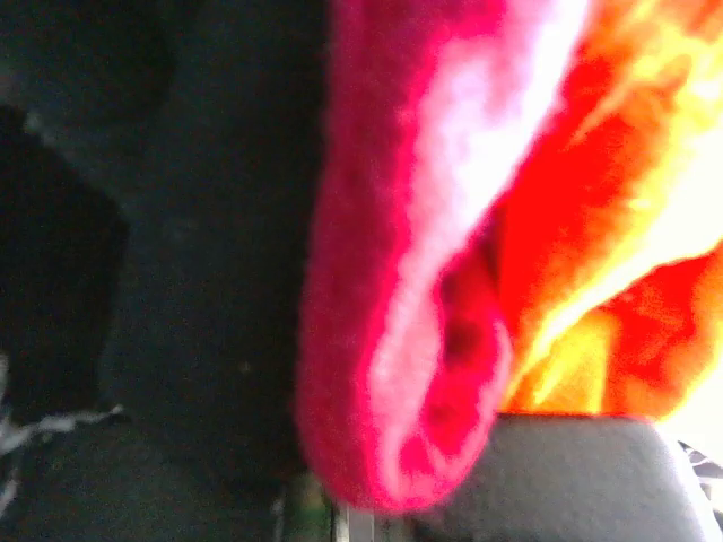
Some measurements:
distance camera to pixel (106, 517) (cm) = 2.9
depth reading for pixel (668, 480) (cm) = 3.0
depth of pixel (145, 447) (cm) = 3.2
